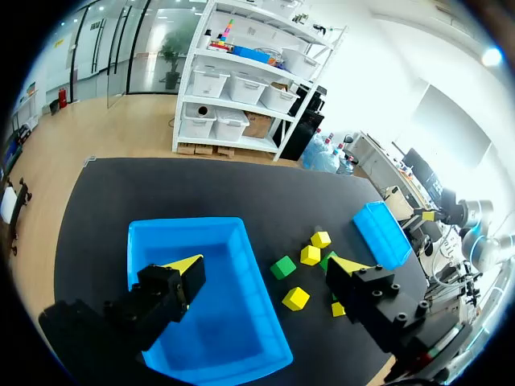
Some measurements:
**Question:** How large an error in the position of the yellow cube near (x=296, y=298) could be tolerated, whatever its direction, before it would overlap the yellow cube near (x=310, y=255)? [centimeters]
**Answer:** 6.7 cm

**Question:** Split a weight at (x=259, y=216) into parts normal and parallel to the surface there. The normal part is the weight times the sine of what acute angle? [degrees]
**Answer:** 90 degrees

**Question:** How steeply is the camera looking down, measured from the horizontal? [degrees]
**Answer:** 42 degrees

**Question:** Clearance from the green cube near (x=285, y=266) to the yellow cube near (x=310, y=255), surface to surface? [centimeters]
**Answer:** 3.7 cm

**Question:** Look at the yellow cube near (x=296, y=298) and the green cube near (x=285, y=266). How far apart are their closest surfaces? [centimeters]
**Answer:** 2.5 cm

